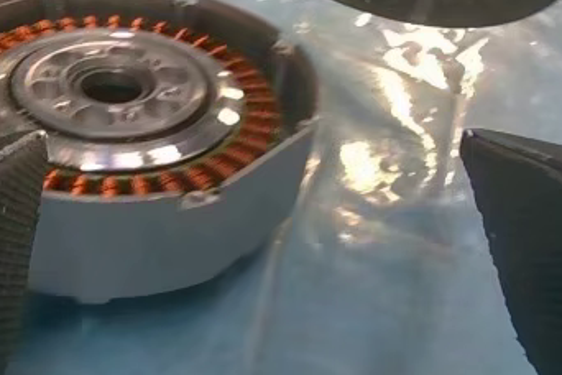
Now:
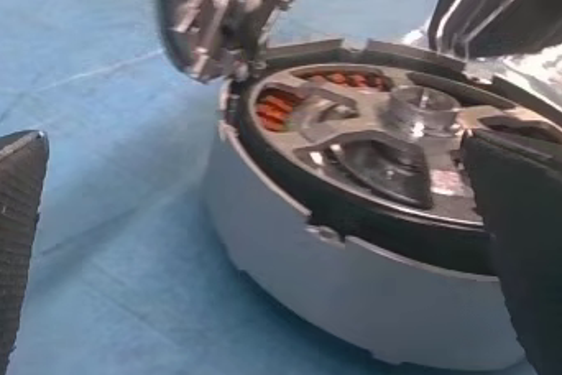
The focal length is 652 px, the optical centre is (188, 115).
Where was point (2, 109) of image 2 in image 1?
out of view
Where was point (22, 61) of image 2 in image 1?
out of view
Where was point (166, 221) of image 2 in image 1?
out of view
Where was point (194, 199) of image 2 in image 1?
out of view
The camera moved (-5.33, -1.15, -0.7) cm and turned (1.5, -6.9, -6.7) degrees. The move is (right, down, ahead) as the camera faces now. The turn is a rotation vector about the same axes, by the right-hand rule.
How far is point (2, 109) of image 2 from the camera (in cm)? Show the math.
Same point in image 1: out of view, so can't triangulate
Depth ~ 18.7 cm
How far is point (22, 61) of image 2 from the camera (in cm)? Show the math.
Same point in image 1: out of view, so can't triangulate
Depth ~ 21.2 cm
